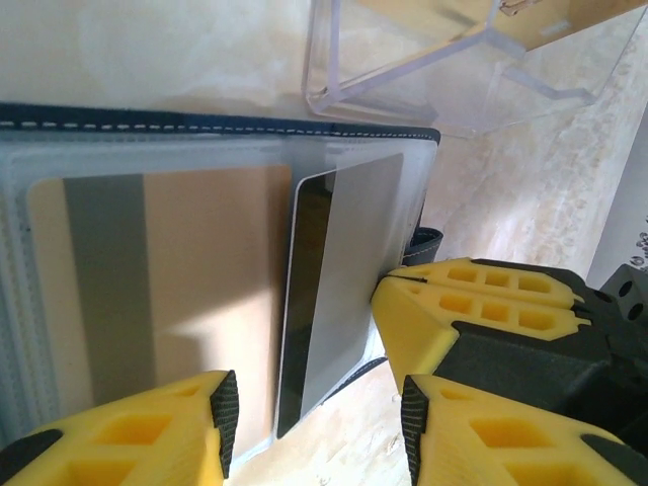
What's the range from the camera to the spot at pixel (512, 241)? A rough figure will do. The camera sees the spot at pixel (512, 241) at a depth of 0.27 m.
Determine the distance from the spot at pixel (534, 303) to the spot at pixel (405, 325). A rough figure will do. The direct distance between the spot at pixel (534, 303) and the spot at pixel (405, 325) works out to 0.04 m.
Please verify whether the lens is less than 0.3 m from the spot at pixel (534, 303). yes
